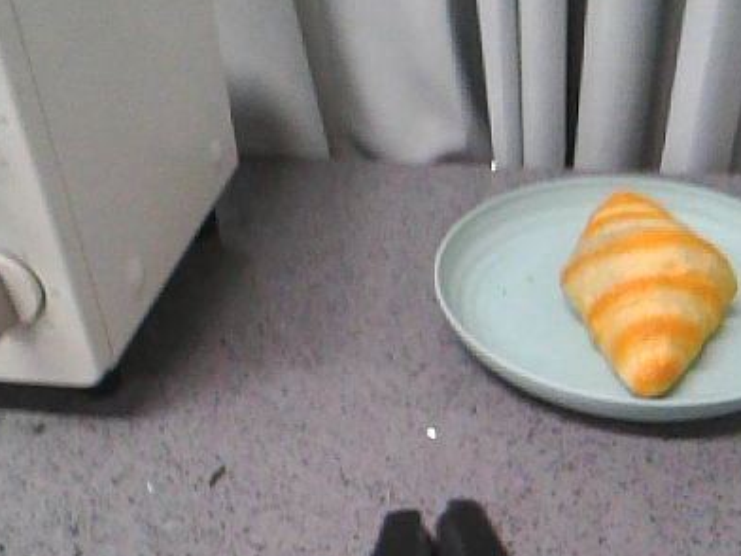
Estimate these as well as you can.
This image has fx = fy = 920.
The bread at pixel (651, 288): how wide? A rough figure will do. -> approximately 8 cm
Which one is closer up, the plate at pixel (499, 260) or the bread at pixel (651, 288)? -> the bread
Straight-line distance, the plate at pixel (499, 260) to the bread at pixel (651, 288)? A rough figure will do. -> approximately 11 cm
